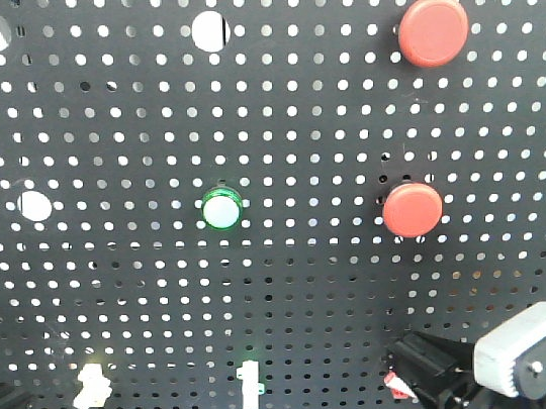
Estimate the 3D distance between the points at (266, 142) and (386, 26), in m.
0.101
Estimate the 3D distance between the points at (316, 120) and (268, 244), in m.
0.095
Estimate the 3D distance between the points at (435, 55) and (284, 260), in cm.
16.7
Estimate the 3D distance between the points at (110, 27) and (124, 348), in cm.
23.7
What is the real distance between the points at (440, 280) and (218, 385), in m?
0.199
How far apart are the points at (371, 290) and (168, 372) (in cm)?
17.8
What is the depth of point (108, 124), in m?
0.317
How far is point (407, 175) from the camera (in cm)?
33.9
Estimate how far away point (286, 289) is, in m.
0.376
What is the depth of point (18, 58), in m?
0.298
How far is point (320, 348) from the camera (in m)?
0.402
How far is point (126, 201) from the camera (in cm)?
33.8
